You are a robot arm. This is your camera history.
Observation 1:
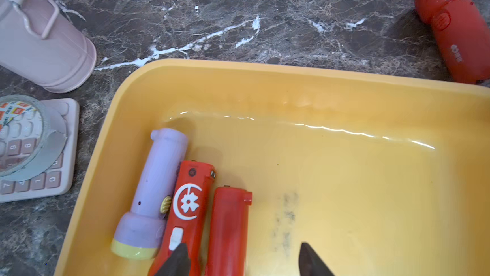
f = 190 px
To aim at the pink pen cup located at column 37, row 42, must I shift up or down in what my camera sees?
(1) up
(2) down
1
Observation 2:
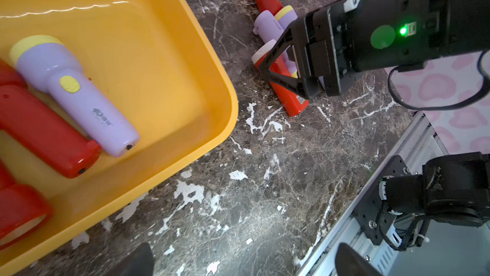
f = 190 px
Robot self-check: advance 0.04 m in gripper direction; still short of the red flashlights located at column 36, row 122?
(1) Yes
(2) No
1
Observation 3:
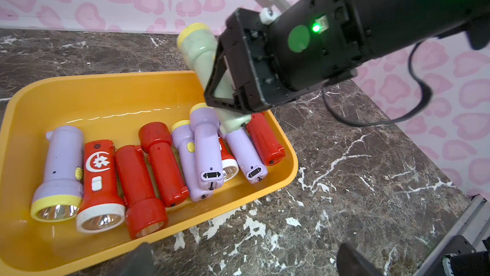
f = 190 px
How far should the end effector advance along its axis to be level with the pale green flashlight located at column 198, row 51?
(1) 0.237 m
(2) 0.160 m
2
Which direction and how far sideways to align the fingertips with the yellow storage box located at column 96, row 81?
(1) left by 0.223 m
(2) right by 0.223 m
1
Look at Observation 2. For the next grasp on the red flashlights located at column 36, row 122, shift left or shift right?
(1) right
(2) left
2
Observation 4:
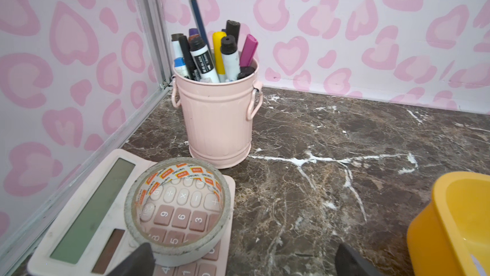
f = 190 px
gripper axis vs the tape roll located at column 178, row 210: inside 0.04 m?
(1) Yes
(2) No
2
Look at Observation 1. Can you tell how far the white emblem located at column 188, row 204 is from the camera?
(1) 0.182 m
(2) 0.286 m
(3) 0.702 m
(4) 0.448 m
1
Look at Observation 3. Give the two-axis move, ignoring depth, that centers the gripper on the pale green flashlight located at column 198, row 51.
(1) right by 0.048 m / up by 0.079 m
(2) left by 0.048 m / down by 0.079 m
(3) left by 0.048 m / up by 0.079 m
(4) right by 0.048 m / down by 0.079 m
3
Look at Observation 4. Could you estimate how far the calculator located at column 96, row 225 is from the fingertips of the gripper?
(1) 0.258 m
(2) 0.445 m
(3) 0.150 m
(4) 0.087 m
3
